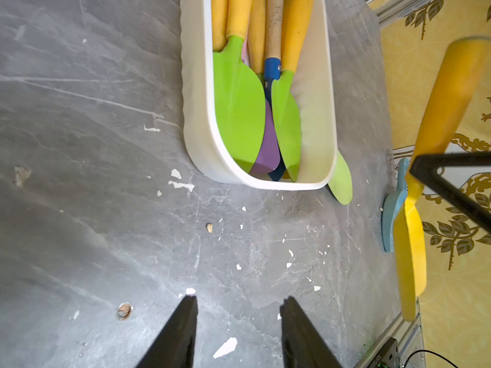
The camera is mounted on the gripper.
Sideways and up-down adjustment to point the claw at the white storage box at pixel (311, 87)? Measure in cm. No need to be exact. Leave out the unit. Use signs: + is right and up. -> 9, 7
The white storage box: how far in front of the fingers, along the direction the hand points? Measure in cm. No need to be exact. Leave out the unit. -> 21
